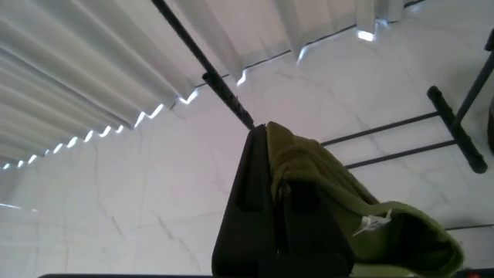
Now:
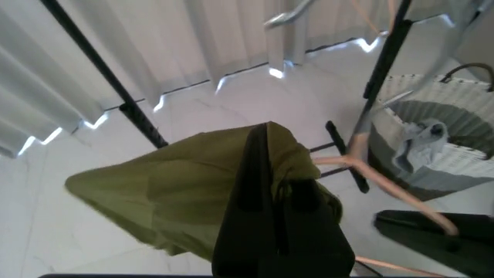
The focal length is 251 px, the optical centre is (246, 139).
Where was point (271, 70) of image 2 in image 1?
[359, 33]
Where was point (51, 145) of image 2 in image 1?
[156, 119]
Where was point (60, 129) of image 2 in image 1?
[162, 105]
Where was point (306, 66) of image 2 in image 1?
[405, 23]
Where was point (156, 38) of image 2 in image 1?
[237, 13]
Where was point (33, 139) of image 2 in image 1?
[144, 114]
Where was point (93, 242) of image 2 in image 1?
[188, 201]
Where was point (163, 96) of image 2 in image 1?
[245, 71]
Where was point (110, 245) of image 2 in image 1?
[202, 205]
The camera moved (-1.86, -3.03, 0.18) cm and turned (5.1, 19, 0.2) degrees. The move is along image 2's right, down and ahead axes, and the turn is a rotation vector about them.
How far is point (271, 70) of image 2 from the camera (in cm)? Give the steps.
Same point in image 1: (359, 33)
Lens distortion: small
With the camera's turn undone = (359, 33) rotated by (-5.1, -19, -0.2) degrees = (267, 66)
Shift in x = 267 - 271 = -4 px, too small to triangulate
Estimated depth ~ 159.5 cm
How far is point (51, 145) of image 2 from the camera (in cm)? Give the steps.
Same point in image 1: (156, 119)
Lens distortion: small
With the camera's turn undone = (156, 119) rotated by (-5.1, -19, -0.2) degrees = (45, 140)
Shift in x = 45 - 51 = -6 px, too small to triangulate
Estimated depth ~ 152.2 cm
